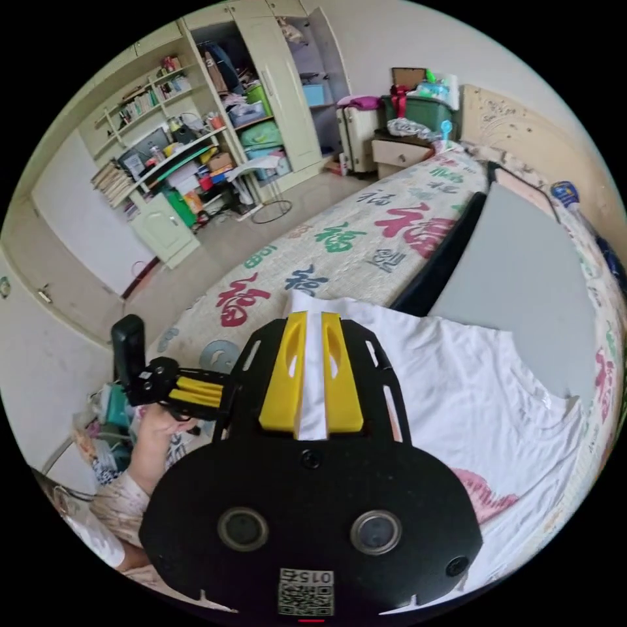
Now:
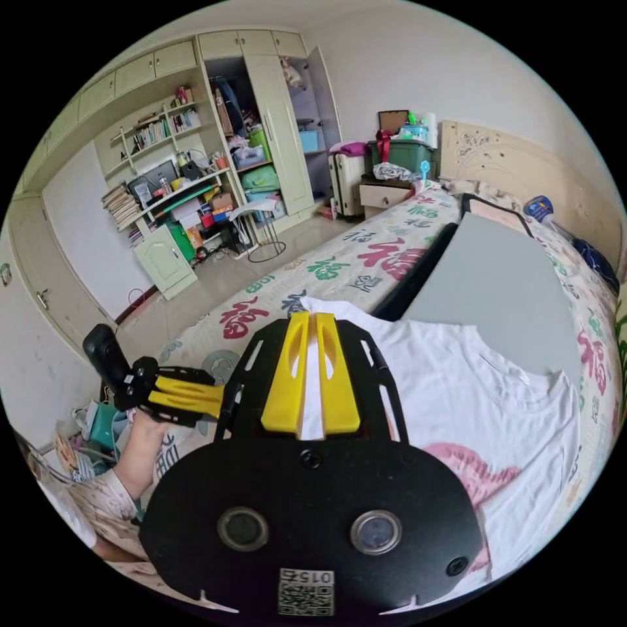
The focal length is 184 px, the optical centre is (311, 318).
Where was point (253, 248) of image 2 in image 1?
[257, 208]
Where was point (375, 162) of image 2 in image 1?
[389, 117]
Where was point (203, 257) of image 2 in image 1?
[205, 221]
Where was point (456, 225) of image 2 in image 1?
[484, 196]
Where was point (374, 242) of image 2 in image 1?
[394, 206]
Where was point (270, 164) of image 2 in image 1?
[271, 119]
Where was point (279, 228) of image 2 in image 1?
[284, 186]
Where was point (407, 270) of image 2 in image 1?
[434, 246]
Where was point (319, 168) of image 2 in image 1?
[326, 121]
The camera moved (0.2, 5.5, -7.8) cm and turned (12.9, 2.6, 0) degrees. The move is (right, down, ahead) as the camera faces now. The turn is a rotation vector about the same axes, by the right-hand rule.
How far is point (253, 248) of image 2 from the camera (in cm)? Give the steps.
In image 1: (257, 208)
Lens distortion: too large to triangulate
Estimated depth ~ 238.9 cm
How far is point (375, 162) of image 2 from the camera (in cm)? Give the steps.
In image 1: (389, 117)
Lens distortion: too large to triangulate
Estimated depth ~ 164.8 cm
